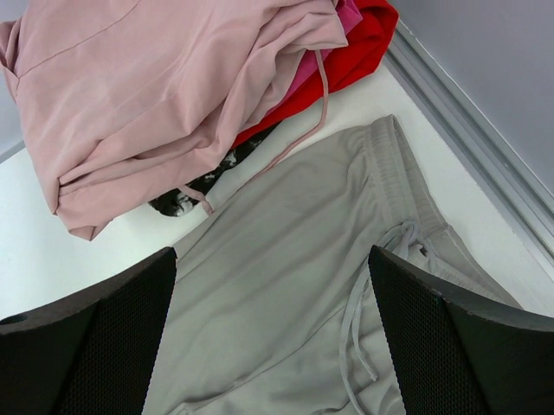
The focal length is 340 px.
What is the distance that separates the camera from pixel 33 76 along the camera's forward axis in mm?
338

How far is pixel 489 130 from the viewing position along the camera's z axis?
15.84 inches

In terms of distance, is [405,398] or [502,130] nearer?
[405,398]

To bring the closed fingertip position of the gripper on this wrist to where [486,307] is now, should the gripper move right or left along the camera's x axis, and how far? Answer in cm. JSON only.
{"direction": "right", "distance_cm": 5.4}

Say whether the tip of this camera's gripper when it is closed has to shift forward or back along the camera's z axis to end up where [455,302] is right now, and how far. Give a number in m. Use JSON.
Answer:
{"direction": "back", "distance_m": 0.063}

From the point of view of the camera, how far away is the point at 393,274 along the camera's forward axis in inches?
4.81

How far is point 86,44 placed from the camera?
0.343 meters

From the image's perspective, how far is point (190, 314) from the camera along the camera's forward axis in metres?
0.390

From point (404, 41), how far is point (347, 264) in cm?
31.7

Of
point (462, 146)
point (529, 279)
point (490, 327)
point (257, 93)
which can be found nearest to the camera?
point (490, 327)

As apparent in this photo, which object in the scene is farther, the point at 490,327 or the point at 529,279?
the point at 529,279

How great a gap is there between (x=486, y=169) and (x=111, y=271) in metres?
0.468

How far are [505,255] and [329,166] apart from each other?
19.9cm

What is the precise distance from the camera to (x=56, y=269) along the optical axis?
1.515 feet

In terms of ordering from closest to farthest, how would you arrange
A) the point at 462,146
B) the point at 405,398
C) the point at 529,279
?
the point at 405,398 < the point at 529,279 < the point at 462,146

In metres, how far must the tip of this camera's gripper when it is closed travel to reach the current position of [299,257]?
0.225

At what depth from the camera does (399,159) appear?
0.357 metres

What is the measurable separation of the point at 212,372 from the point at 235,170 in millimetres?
234

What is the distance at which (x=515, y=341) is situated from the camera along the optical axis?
0.061 m

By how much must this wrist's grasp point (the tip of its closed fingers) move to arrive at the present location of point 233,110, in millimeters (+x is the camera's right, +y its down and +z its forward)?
(-34, -104, 138)

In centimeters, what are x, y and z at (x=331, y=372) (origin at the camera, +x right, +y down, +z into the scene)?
(5.5, 16.2, 33.3)

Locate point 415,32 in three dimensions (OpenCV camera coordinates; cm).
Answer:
(18.5, -23.3, 44.4)

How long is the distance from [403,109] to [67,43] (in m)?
0.369

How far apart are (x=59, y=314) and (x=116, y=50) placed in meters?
0.333

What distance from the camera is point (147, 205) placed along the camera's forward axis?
0.448m

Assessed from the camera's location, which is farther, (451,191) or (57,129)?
(451,191)

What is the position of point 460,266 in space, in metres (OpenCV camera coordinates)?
(0.182, 0.057, 0.330)
